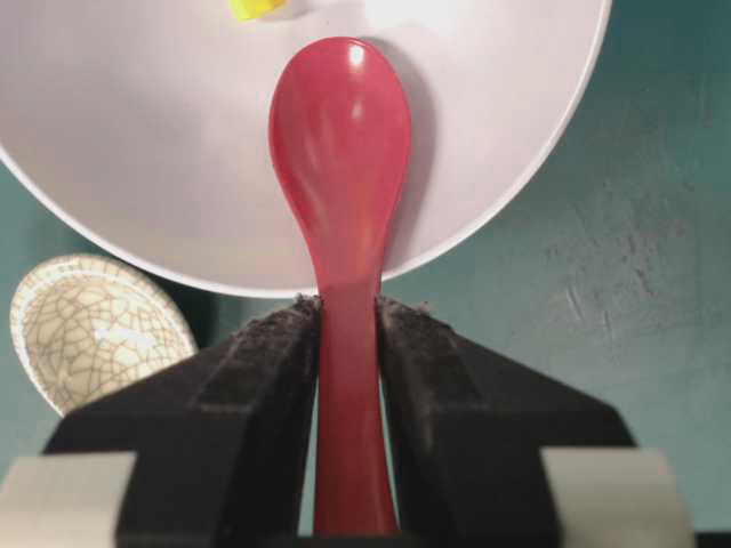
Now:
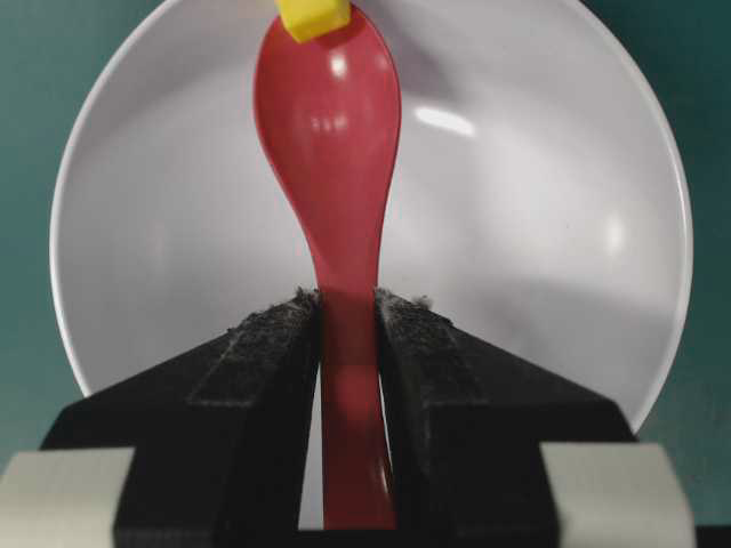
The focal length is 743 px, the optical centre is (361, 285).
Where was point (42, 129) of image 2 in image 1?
out of view
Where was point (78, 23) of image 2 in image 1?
out of view
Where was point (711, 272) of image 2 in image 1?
out of view
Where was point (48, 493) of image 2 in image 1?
on the gripper
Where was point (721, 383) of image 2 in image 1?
[720, 29]
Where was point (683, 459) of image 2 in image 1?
[680, 131]
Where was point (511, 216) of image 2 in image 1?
out of view
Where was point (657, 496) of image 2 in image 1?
on the gripper
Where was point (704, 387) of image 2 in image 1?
[699, 38]
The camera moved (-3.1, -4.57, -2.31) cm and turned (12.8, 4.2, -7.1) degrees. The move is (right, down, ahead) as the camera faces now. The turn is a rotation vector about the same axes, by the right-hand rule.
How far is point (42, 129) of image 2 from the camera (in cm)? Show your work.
In image 1: out of view, so can't triangulate
Depth by eye ≈ 25.1 cm
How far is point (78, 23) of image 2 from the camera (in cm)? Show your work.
In image 1: out of view, so can't triangulate
Depth by eye ≈ 24.2 cm
